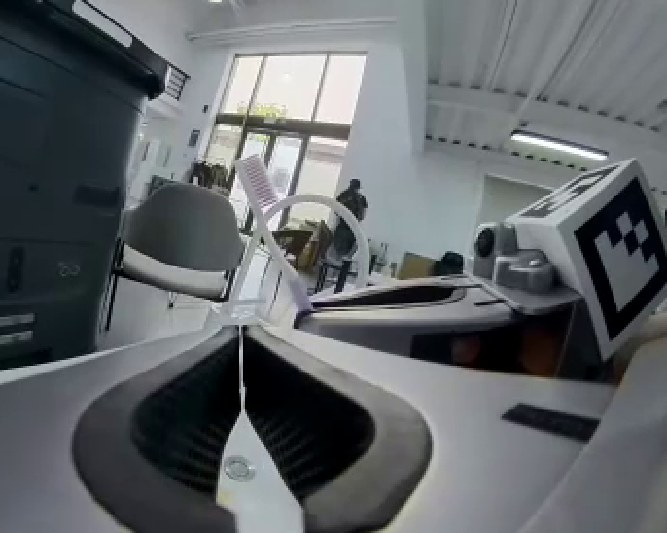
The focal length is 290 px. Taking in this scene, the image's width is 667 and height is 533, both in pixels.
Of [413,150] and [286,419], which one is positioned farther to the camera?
[413,150]

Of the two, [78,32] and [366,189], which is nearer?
[78,32]

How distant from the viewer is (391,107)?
4467 millimetres

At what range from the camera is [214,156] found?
540.0 centimetres

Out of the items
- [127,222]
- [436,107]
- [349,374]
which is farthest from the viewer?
[436,107]

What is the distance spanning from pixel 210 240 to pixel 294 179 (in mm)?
4586

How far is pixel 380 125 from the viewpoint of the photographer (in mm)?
4565

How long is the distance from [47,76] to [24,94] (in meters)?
0.051

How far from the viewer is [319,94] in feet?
15.887

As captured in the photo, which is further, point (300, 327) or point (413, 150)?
point (413, 150)

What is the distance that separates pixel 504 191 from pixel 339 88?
3.276m

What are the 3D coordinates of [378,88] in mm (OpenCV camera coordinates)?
(903, -2875, 4450)

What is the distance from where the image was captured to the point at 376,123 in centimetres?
456.6

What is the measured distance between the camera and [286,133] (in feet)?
16.711

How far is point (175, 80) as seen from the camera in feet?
15.919

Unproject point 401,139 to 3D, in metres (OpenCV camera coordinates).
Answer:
(1.170, -1.956, 4.538)

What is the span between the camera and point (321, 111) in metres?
4.905

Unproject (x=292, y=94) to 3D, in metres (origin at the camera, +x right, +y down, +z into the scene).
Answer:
(-0.633, -3.239, 4.944)

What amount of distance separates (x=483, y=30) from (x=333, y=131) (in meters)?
3.313

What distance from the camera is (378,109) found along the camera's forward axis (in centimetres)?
452.5

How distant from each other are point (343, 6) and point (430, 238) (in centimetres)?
413.0

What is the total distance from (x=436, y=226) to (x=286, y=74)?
3911 millimetres

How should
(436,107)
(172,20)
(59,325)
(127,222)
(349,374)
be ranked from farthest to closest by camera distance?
(172,20), (436,107), (127,222), (59,325), (349,374)
